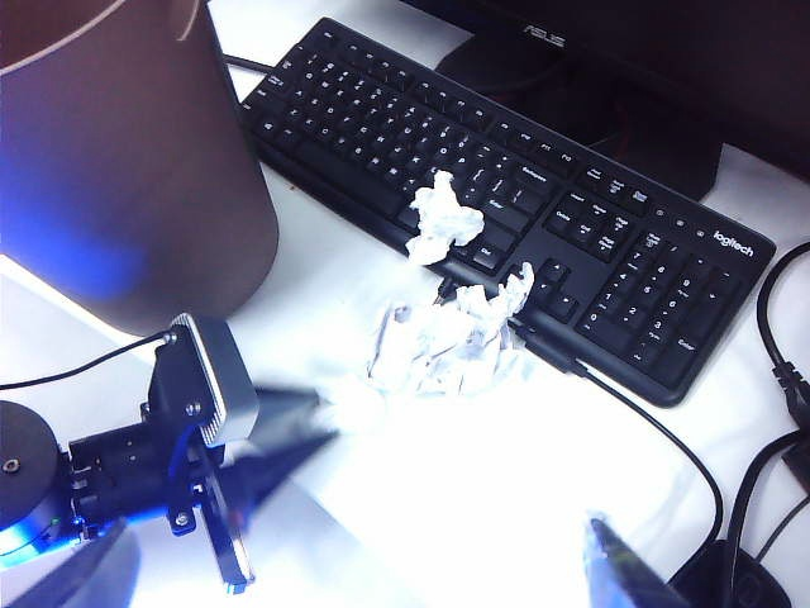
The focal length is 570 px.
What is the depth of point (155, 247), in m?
0.360
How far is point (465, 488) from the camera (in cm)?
39.0
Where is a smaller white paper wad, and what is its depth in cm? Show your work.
Location: (443, 219)
Edges: (414, 197), (452, 245)
Size in pixels = √((452 − 414)² + (245 − 197)²) = 61 px
Actual size ≈ 4.9 cm
Depth = focal length × actual size ÷ size in pixels = 570 × 4.9 ÷ 61 = 45.8 cm
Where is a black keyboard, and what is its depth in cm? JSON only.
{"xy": [608, 266], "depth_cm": 42.7}
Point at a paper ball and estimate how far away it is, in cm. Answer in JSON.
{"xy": [443, 343], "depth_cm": 42.7}
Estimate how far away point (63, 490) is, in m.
0.279
